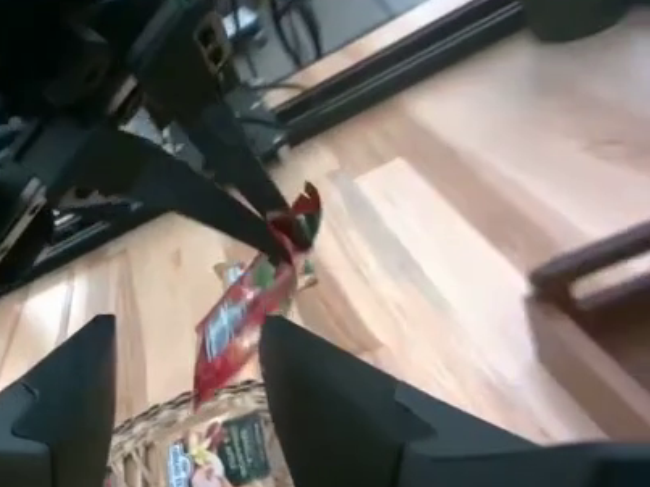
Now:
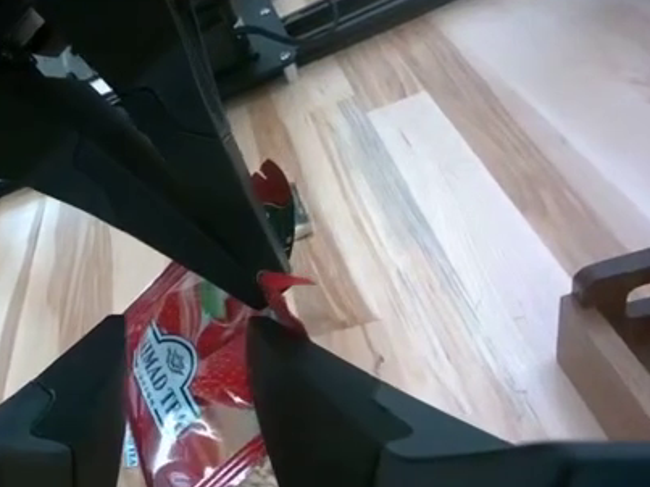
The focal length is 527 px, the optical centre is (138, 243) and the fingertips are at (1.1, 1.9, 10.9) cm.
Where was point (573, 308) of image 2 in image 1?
[534, 304]
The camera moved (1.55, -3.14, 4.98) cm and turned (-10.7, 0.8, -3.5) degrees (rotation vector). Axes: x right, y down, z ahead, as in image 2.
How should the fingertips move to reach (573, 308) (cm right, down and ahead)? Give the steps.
Match in image 1: (534, 304)
Lens distortion: small
Without the rotation = (534, 304) rotated by (10.7, -0.8, 3.5) degrees = (518, 229)
Shift in y = 229 - 308 = -79 px
Pixels from centre = 229 - 243 = -14 px
Depth = (focal length * move down - pixels from centre * move ahead) / shift = (527 * (-3.14) - (-14) * 4.98) / (-79) = (-1654.78 - (-69.72)) / (-79) = -1585.06 / (-79) = 20.1 cm
Right of the camera: about 16.8 cm
Down from the camera: about 2.5 cm
Offset = (right, down, depth) - fingertips = (16.8, 2.5, 20.1) - (1.1, 1.9, 10.9) = (15.7, 0.6, 9.2) cm
Between the fingers? no
